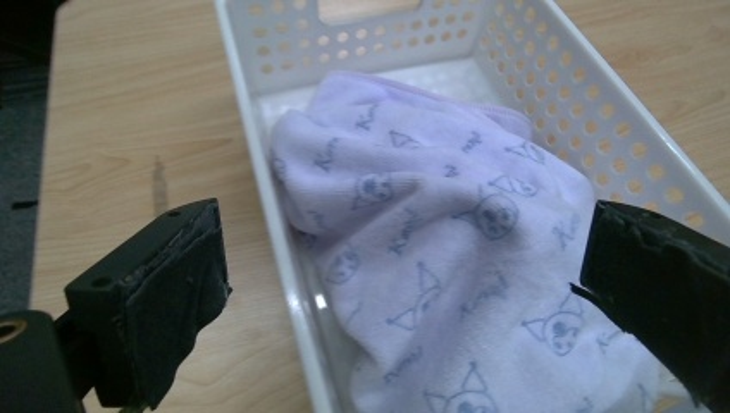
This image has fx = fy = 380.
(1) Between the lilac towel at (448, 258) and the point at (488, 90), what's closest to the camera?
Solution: the lilac towel at (448, 258)
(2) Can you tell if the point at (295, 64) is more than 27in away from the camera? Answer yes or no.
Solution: no
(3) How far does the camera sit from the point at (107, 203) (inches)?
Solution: 9.7in
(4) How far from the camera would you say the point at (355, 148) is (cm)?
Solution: 19.0cm
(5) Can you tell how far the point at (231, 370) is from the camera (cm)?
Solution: 20.5cm
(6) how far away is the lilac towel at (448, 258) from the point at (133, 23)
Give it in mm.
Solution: 344mm
